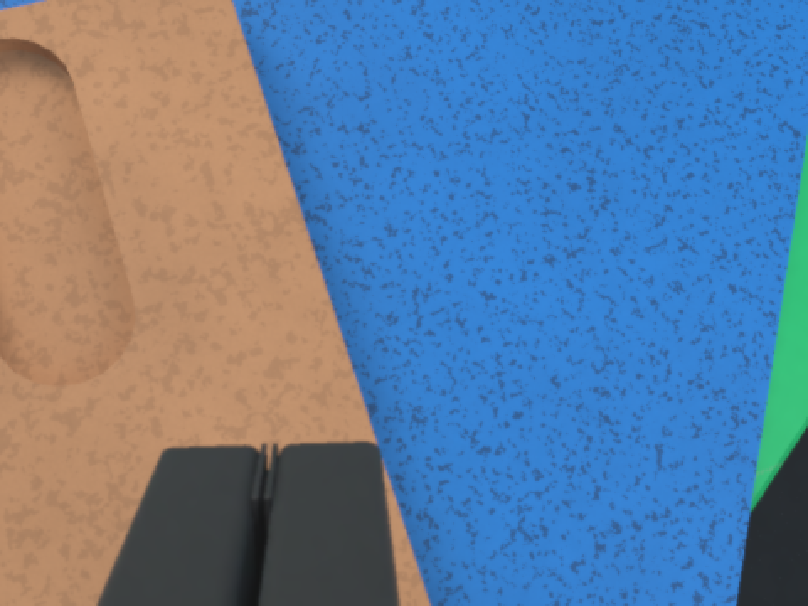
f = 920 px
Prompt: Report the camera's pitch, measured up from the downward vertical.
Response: 18°

